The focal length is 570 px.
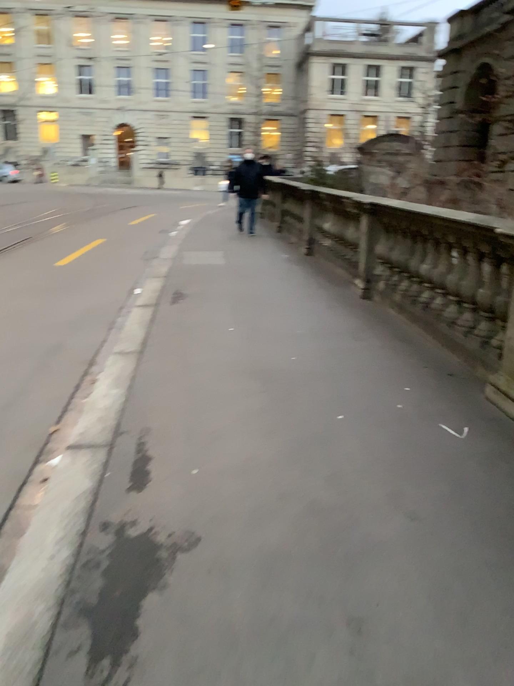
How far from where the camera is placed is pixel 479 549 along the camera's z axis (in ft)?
7.19

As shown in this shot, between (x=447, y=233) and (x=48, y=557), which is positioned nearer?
(x=48, y=557)

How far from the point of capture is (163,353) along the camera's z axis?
4391mm

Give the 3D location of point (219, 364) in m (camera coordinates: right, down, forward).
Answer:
(-0.27, 0.21, 4.17)

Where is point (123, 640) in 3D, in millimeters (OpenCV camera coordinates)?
(-419, 961, 1784)

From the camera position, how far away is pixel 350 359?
424 centimetres

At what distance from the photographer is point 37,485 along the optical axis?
2.76 metres

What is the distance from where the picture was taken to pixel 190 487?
8.63 feet

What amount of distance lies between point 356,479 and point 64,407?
201cm

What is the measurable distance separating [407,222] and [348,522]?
3.22 m

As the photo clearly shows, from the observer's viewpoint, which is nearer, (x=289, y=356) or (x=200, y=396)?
(x=200, y=396)

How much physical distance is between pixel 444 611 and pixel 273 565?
0.61 m

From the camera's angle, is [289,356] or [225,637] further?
[289,356]

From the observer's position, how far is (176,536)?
90.1 inches

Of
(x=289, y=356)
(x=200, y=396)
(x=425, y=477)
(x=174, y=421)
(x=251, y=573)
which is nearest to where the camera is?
(x=251, y=573)

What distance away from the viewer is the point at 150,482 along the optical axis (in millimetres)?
2674

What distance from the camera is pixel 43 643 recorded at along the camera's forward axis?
1779 mm

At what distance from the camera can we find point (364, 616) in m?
1.88

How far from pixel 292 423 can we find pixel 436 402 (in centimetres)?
96

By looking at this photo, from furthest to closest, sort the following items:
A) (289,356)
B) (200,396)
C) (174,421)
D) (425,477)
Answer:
(289,356), (200,396), (174,421), (425,477)

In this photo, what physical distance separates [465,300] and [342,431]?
1798 millimetres

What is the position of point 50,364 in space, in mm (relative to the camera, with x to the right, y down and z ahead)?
(-1587, 224, 4379)

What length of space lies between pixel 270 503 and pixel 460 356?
89.2 inches
